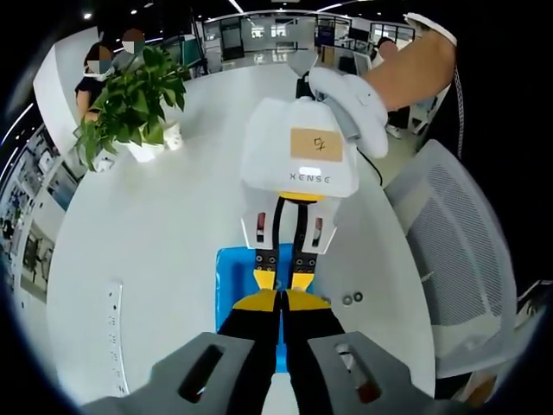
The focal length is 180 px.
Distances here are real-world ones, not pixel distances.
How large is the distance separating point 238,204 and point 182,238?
0.421ft

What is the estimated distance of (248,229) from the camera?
0.523 feet

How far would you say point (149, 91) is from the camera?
11.40 inches

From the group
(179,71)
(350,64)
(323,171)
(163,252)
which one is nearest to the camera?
(323,171)

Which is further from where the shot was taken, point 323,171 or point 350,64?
point 350,64

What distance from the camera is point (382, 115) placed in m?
0.08

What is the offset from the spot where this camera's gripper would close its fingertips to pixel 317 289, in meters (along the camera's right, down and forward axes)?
(0.053, 0.063, 0.134)

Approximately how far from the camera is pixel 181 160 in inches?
17.45

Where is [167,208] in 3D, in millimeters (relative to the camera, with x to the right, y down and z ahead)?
(-248, 2, 347)

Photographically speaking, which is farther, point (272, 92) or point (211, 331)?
point (272, 92)

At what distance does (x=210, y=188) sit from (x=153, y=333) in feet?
1.04

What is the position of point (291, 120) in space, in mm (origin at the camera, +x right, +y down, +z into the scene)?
(6, -44, 84)

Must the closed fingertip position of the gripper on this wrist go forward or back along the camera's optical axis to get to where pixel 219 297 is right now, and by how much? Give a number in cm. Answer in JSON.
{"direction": "forward", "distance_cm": 8.5}

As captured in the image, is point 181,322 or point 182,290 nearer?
point 181,322

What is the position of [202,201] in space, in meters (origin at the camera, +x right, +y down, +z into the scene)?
(-0.160, -0.014, 0.355)

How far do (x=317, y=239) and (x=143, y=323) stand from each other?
32.9cm

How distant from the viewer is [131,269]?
26.2 centimetres

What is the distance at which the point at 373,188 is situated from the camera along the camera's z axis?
35.8 centimetres

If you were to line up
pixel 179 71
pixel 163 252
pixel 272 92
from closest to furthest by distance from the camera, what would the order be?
pixel 163 252
pixel 179 71
pixel 272 92

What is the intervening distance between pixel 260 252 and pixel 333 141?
0.386ft

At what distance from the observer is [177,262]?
0.28 meters

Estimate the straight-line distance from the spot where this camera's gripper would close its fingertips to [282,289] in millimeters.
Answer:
144

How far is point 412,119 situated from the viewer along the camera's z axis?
1.95 m

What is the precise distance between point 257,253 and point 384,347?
24.7 cm

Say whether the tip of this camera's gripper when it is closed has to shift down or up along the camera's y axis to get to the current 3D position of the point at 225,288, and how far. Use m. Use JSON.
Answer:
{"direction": "down", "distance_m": 0.053}

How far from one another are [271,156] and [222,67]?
398.0 cm

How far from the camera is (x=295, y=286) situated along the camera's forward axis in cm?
16.7
